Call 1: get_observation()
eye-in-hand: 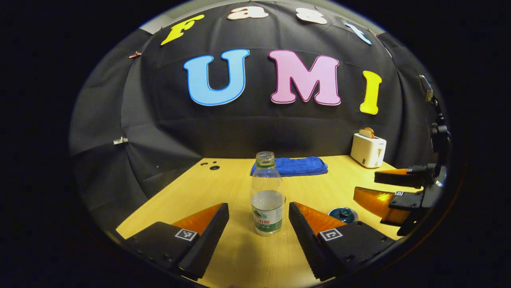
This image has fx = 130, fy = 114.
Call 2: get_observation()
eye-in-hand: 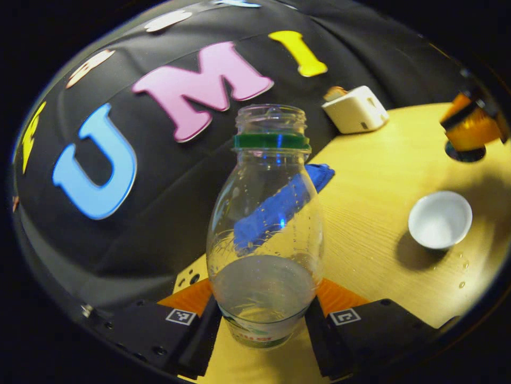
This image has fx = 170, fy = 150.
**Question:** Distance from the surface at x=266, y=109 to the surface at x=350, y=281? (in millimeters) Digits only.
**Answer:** 234

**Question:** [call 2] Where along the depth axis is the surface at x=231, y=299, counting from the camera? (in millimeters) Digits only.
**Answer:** 69

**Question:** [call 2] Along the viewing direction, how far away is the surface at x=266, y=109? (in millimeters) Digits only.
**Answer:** 64

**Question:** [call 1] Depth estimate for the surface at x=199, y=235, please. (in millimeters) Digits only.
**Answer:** 72

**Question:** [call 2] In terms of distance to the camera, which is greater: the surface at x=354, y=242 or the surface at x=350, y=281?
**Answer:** surface at x=354, y=242

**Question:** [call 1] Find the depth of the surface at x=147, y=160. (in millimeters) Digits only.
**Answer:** 535

